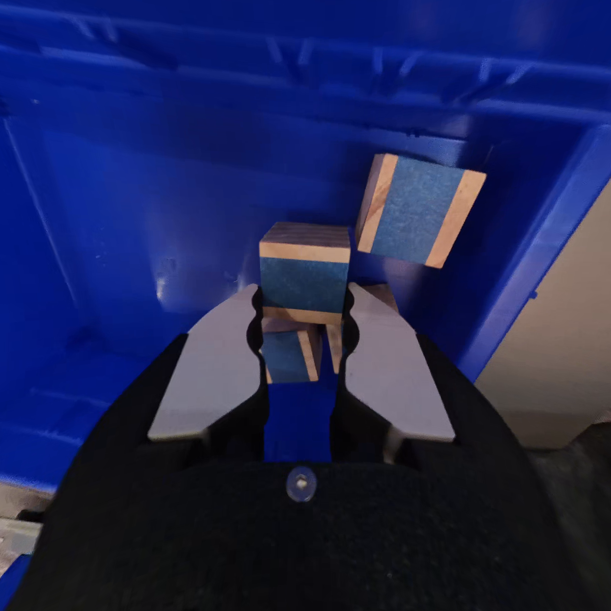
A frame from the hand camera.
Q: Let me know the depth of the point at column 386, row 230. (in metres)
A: 0.110
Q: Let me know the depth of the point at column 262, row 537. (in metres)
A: 0.043
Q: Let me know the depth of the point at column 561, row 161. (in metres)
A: 0.086
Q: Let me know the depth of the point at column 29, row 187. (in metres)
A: 0.164
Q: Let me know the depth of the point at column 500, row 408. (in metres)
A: 0.203
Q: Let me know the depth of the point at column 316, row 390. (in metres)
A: 0.215
